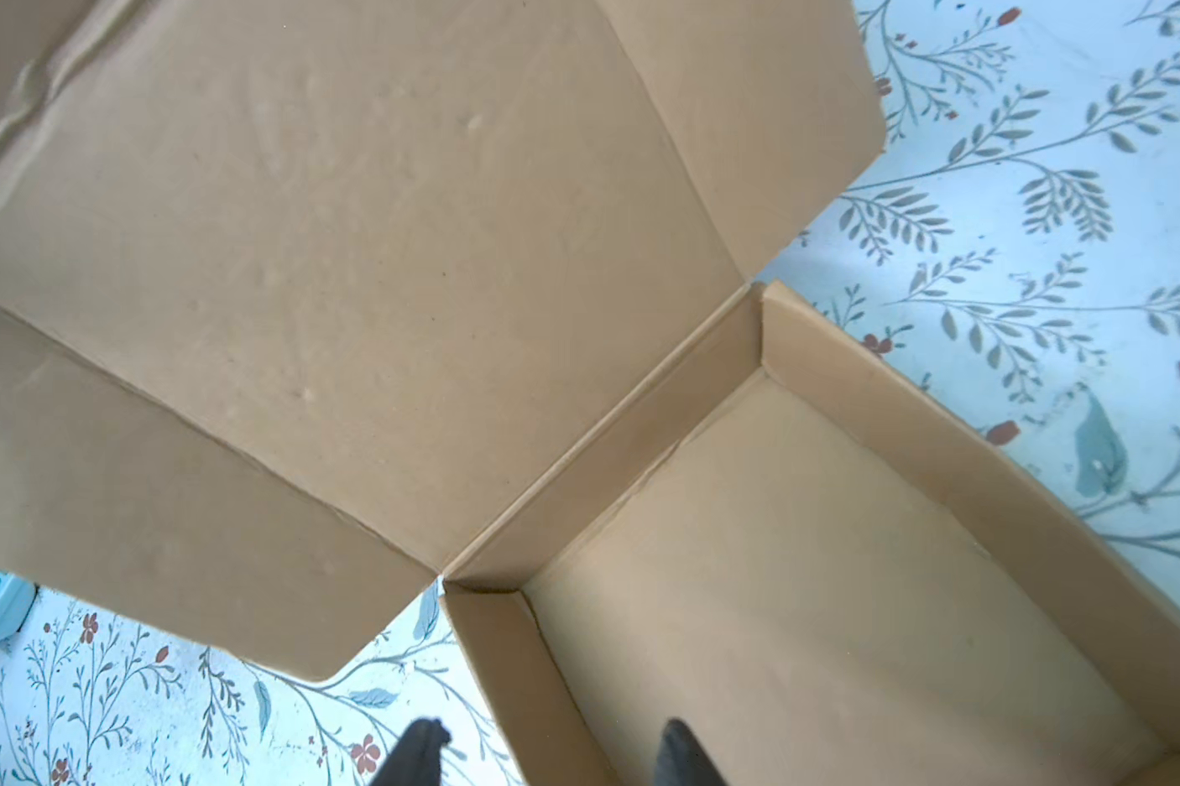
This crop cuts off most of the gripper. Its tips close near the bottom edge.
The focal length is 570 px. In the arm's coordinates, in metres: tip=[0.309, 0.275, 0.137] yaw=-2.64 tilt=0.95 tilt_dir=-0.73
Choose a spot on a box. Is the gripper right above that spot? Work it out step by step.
Box: pixel (350, 326)
Spot straight below the gripper: (694, 714)
Error right in the picture ~ -0.043 m
Error up in the picture ~ 0.082 m
Picture right, in the arm's axes = (cos(yaw), sin(yaw)) = (cos(-2.64), sin(-2.64)) = (-0.877, -0.481)
Picture up, in the arm's axes = (-sin(yaw), cos(yaw)) = (0.481, -0.877)
Move = error right * picture right + error up * picture up = -0.043 * (-0.877, -0.481) + 0.082 * (0.481, -0.877) = (0.077, -0.051) m
New position = tip + move = (0.309, 0.275) + (0.077, -0.051) = (0.386, 0.224) m
Distance to move = sqrt(0.077**2 + (-0.051)**2) = 0.092 m
Lined up (within 0.02 m)? 0.092 >= 0.02, so no
